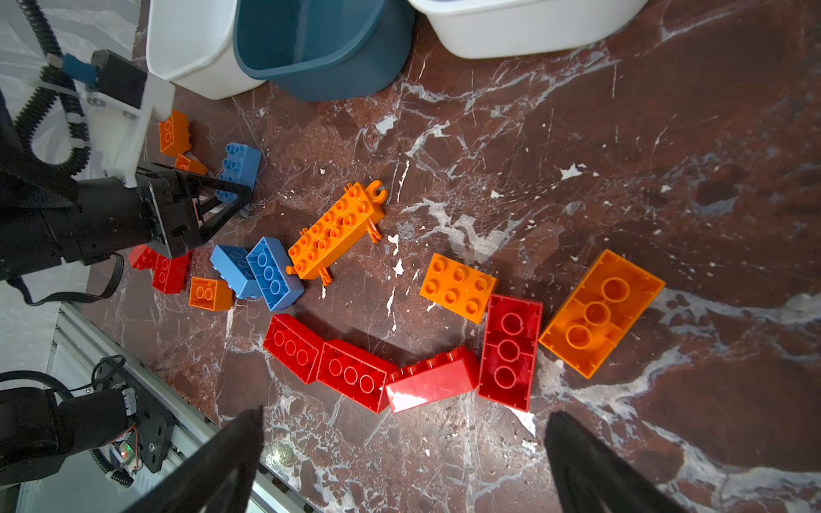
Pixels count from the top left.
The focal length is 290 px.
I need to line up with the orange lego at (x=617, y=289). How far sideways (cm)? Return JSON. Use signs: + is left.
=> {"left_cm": -12.7}
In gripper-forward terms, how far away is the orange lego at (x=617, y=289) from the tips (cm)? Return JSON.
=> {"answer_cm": 7.8}
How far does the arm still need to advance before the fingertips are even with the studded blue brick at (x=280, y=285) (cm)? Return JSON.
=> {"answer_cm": 17.8}
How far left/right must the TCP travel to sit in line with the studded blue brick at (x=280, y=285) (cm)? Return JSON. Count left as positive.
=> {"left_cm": 11.1}
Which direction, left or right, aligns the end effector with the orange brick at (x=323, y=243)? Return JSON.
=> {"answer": "left"}
